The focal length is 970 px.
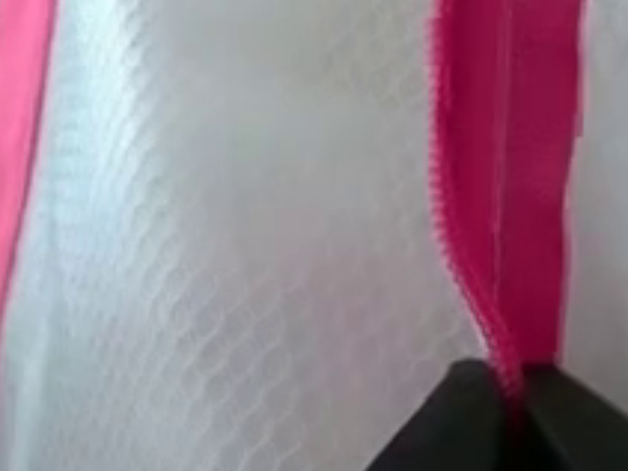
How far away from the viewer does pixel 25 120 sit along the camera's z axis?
194mm

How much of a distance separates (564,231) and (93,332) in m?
0.09

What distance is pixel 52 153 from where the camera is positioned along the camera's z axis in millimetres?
185

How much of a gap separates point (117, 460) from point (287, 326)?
0.04 meters

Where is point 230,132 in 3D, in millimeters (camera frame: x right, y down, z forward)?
(-13, -16, 153)

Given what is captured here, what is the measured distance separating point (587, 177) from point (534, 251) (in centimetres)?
1.3

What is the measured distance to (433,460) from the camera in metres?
0.08

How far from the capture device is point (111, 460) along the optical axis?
0.16 m

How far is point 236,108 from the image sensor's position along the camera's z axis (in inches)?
6.03

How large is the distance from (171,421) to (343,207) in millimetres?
45

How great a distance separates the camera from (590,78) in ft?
0.37

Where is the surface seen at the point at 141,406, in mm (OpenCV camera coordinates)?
(-27, 27, 159)

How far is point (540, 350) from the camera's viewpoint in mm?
105

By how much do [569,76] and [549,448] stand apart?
1.95 inches

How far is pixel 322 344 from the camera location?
0.14m

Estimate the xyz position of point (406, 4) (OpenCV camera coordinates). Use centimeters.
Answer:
(1.3, -3.3, 13.7)

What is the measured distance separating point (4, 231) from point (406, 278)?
96 millimetres

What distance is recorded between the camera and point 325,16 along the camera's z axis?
14.6 centimetres
